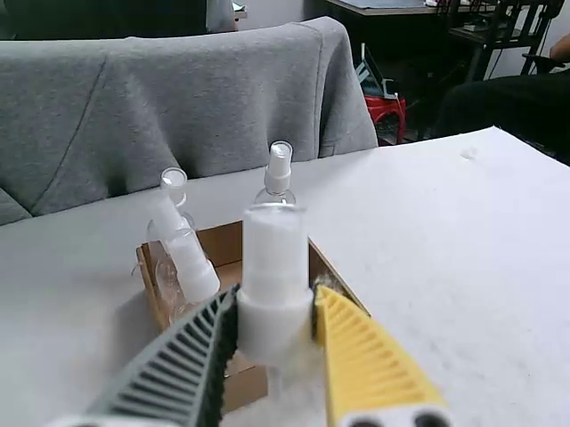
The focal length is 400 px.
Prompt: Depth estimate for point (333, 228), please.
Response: 0.480 meters

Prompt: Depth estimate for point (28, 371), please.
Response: 0.320 meters

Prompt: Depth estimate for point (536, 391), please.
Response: 0.325 meters

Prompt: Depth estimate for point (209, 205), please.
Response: 0.503 meters

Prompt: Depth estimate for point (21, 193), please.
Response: 0.436 meters

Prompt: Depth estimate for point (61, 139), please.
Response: 0.419 meters

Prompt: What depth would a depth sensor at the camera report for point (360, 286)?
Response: 0.407 meters

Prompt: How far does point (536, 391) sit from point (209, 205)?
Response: 0.381 meters

